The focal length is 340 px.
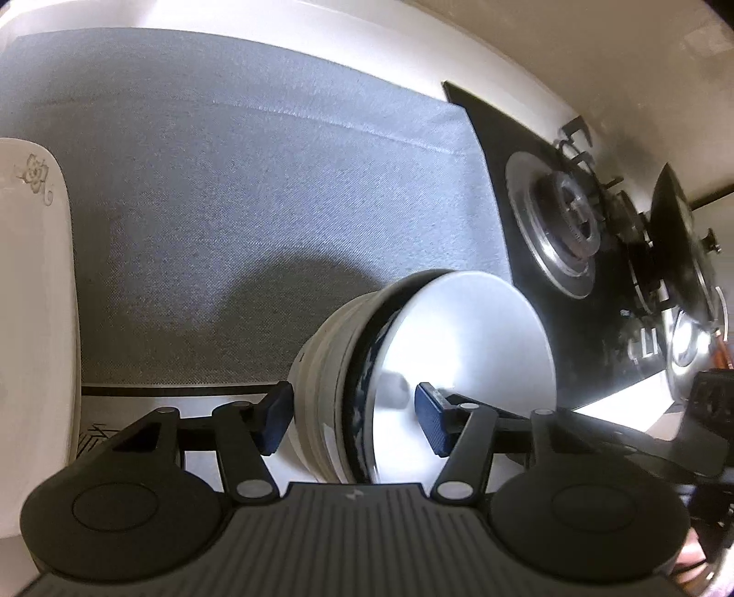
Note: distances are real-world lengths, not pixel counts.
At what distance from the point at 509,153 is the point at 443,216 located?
19.8cm

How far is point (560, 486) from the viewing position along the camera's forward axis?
54 millimetres

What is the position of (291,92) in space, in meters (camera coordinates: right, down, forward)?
(-0.057, -0.180, 0.247)

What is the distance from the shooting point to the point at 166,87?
0.195m

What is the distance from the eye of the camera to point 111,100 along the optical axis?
0.172 metres

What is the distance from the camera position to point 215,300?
18.6 cm

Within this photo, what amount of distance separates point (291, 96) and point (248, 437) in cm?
26.7

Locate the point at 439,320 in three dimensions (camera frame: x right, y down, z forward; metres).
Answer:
(0.043, 0.008, 0.177)

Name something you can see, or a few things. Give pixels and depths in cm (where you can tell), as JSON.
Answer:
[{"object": "grey mat", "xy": [275, 207], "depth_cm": 21.7}, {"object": "dark pan", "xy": [679, 248]}]

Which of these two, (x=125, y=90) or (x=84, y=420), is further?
(x=125, y=90)

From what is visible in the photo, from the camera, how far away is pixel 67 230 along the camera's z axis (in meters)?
0.116

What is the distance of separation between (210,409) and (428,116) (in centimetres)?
33.5

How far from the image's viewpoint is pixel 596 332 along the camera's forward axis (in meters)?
0.378

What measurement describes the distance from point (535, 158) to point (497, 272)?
0.851 feet

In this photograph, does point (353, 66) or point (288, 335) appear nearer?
point (288, 335)

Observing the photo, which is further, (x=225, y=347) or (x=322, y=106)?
(x=322, y=106)

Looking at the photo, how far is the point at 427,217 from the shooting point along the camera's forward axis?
0.277 m

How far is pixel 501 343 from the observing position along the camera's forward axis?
177 mm
